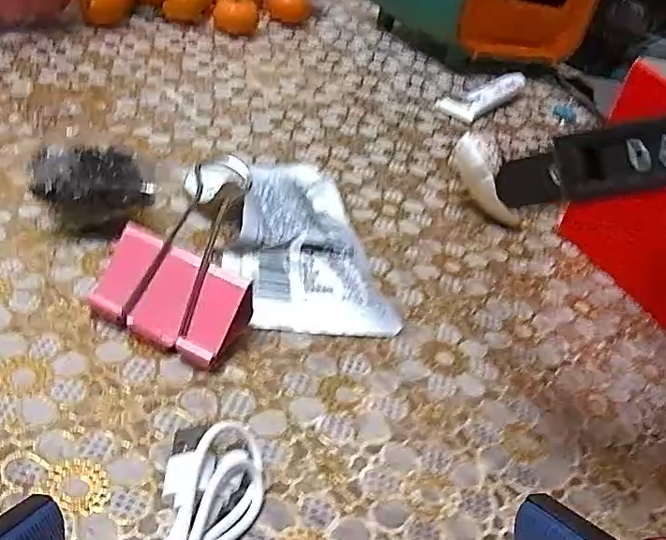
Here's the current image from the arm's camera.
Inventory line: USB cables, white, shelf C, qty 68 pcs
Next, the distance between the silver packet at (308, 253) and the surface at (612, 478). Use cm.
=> Around 14.4 centimeters
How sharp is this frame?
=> A bit soft and blurry
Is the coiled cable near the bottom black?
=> No, it's white
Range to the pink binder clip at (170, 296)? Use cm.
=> Around 23.2 centimeters
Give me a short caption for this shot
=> Assorted small items on a patterned tablecloth
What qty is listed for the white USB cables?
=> 68 pcs
